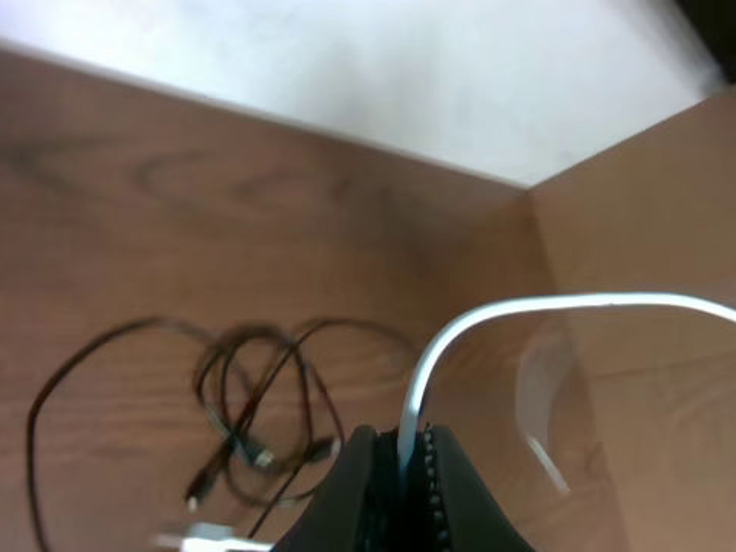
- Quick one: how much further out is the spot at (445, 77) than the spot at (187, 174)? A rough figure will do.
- 9 centimeters
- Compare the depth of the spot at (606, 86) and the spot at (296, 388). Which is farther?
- The spot at (606, 86)
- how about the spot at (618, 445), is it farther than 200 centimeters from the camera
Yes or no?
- No
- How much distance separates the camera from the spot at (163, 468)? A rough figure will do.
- 42 centimeters
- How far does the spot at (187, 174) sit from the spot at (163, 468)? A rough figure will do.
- 28 centimeters
